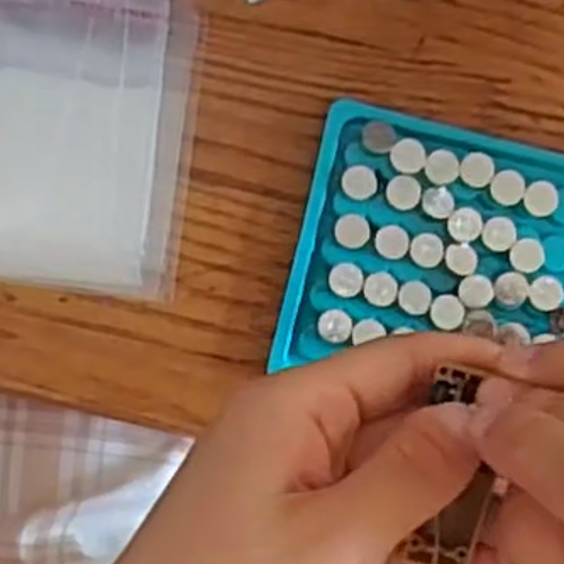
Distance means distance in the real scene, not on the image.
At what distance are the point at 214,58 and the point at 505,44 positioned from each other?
0.097 m

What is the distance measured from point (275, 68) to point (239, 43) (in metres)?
0.014

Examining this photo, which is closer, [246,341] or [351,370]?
[351,370]

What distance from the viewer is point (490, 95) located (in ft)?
1.140

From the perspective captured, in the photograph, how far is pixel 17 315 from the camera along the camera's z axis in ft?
1.128

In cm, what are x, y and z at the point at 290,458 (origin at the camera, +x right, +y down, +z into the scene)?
(0.2, 3.9, 23.2)

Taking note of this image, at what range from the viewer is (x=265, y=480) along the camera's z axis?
22.6 cm

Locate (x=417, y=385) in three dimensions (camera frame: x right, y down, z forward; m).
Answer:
(0.033, 0.025, 0.255)

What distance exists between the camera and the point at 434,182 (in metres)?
0.338

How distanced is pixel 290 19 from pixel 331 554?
0.631 feet

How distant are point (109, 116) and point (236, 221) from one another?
2.13 inches

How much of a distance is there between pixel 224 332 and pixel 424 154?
8.7 cm

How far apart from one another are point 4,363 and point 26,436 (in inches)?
1.43

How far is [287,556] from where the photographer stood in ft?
0.708

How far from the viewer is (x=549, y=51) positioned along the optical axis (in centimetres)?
34.9

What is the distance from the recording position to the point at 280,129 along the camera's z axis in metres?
0.346

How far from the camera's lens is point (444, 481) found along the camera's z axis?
0.767ft

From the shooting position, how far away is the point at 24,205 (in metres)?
0.344

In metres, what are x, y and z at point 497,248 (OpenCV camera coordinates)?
(0.070, -0.011, 0.339)

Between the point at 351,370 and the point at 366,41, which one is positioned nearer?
the point at 351,370

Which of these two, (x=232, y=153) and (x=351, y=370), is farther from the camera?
(x=232, y=153)
